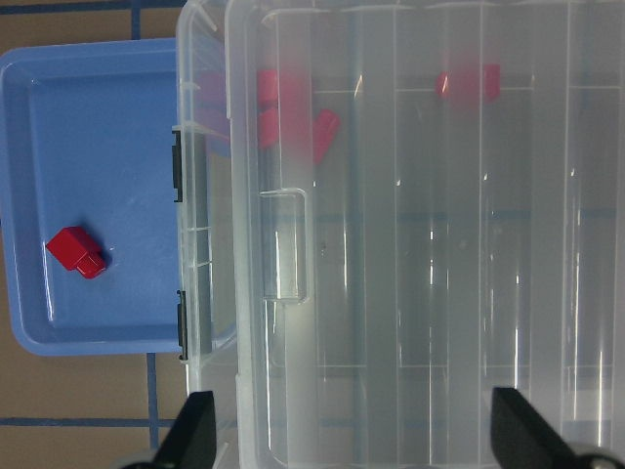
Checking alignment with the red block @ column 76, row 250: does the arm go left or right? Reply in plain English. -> The red block @ column 76, row 250 lies to the gripper's left.
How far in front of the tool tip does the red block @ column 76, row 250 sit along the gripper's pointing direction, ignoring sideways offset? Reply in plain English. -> The forward offset of the red block @ column 76, row 250 from the gripper's fingertips along the tool axis is 12.6in.
